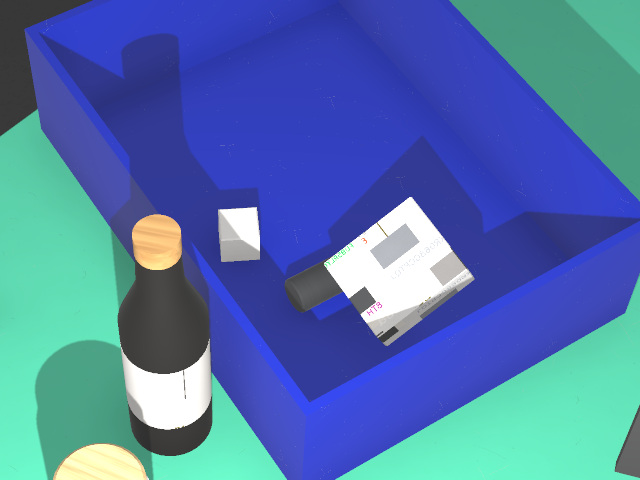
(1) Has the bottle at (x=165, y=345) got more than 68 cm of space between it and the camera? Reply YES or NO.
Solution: YES.
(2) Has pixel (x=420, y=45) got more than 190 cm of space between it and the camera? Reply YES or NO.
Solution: NO.
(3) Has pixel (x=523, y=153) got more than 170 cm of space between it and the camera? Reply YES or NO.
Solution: NO.
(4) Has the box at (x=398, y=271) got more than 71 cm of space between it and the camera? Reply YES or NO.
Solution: YES.
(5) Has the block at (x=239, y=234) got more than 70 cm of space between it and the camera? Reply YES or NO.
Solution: YES.
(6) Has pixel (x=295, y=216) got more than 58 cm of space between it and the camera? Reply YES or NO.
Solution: YES.
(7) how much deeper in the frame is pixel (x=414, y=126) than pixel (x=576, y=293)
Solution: 18.6 cm.
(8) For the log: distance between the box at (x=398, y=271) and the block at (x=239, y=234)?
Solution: 13.5 cm.
